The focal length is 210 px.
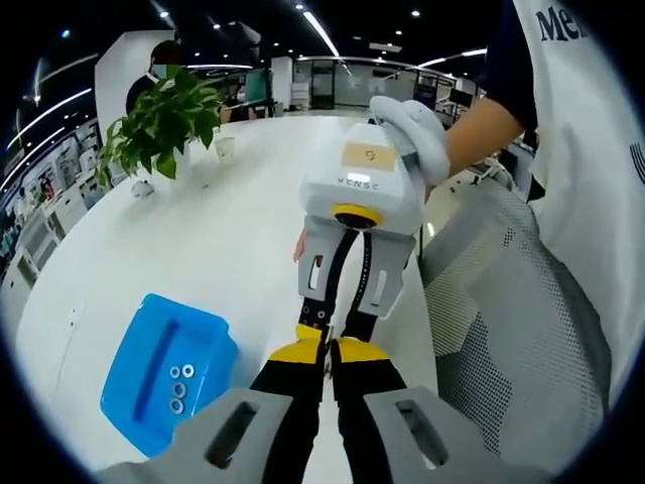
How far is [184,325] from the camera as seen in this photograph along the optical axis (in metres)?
0.20

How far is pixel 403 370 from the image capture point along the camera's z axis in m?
0.18

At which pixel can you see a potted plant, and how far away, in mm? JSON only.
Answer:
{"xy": [162, 121], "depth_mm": 305}

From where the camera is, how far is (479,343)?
7.35 inches

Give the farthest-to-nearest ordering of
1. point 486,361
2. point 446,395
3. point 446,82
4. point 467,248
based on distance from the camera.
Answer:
point 446,82
point 467,248
point 446,395
point 486,361

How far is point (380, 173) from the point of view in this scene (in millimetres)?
93

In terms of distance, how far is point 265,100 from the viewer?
1.39m

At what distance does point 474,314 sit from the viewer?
0.707ft

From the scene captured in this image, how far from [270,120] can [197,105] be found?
3.647ft

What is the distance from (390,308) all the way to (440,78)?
21.404 ft

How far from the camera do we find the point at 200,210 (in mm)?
407

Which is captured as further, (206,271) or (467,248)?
(206,271)

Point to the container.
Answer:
(142, 353)

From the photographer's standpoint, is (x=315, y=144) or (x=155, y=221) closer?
(x=155, y=221)

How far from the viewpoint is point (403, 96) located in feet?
15.51

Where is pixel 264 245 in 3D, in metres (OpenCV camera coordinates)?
(-0.098, 0.004, 0.327)

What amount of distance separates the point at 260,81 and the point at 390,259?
1.77 metres

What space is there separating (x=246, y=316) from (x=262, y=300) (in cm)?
2.9

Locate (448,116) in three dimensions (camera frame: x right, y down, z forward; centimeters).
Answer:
(286.6, -296.4, 373.1)
